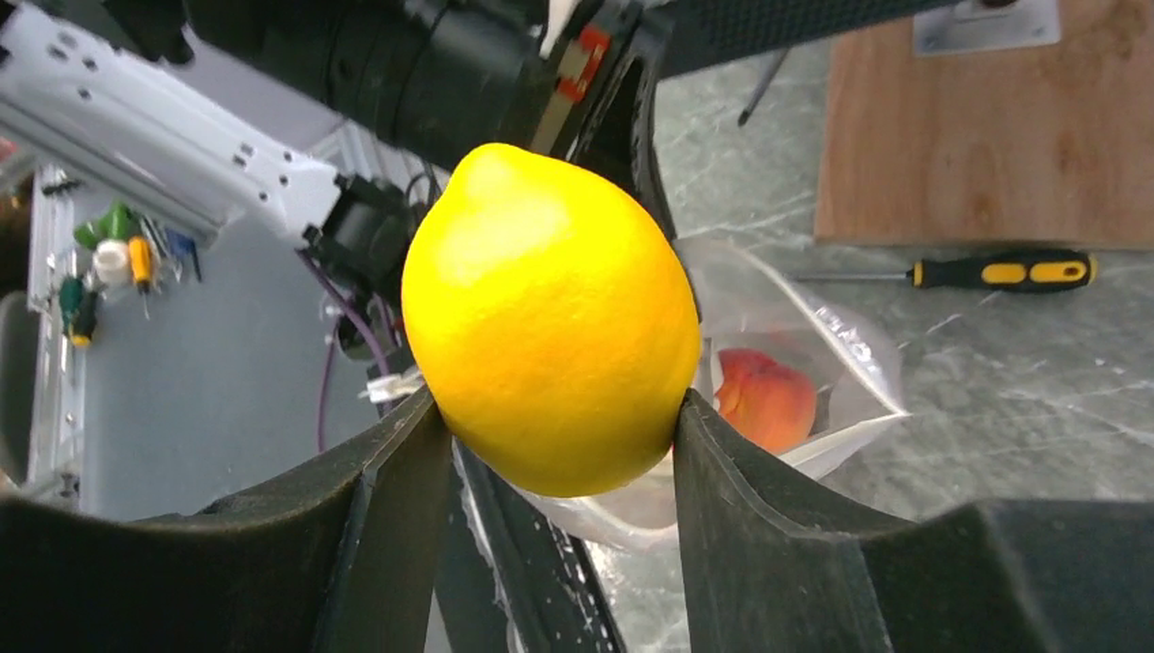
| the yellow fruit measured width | 6.7 cm |
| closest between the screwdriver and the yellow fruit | The yellow fruit |
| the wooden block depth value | 44.6 cm |
